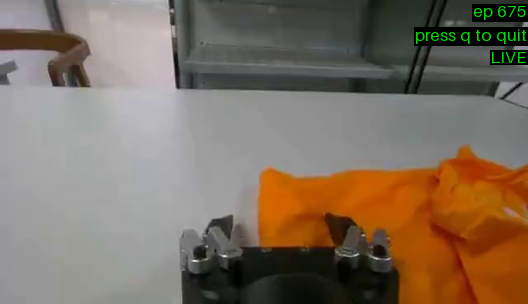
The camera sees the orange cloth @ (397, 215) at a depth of 254 mm.
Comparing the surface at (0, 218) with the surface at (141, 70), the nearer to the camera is the surface at (0, 218).
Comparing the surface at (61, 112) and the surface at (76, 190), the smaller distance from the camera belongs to the surface at (76, 190).
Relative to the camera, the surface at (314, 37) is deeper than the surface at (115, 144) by 1101 mm.
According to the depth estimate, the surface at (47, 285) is 178 mm from the camera.
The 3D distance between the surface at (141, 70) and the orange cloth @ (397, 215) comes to 1711 mm.
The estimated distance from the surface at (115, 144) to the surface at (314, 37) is 1339 mm.
